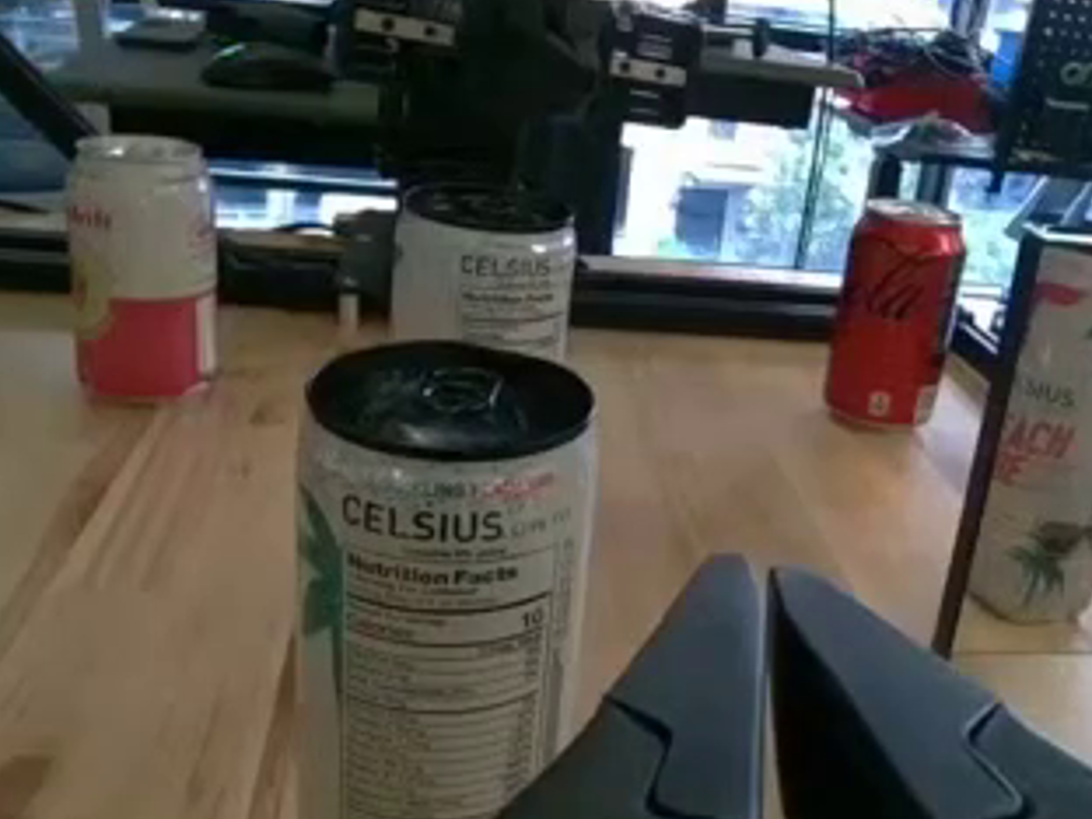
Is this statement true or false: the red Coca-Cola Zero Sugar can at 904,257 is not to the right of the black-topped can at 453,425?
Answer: False.
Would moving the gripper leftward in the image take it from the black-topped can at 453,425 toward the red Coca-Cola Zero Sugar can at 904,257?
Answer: No.
